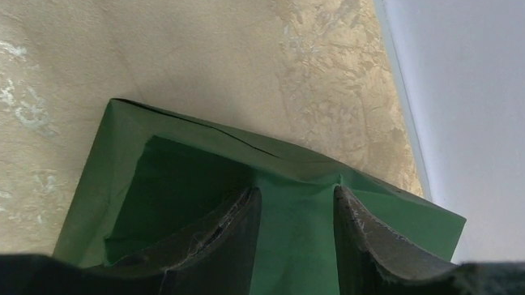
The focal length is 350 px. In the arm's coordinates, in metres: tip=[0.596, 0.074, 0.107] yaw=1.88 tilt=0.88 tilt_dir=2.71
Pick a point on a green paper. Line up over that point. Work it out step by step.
Green paper: at (172, 161)
Where the gripper would land: (271, 178)
Gap right in the picture ≈ -0.041 m
Gap up in the picture ≈ 0.015 m
Picture right, in the arm's axes = (cos(yaw), sin(yaw)) = (cos(1.88), sin(1.88)) = (-0.304, 0.953)
Picture up, in the arm's axes = (-sin(yaw), cos(yaw)) = (-0.953, -0.304)
Move = gap right * picture right + gap up * picture up = -0.041 * (-0.304, 0.953) + 0.015 * (-0.953, -0.304) = (-0.002, -0.044) m
New position = tip + move = (0.596, 0.074) + (-0.002, -0.044) = (0.594, 0.030) m
Distance to move = sqrt((-0.002)^2 + (-0.044)^2) = 0.044 m
Lined up already (within 0.02 m)? 0.044 >= 0.02, so no
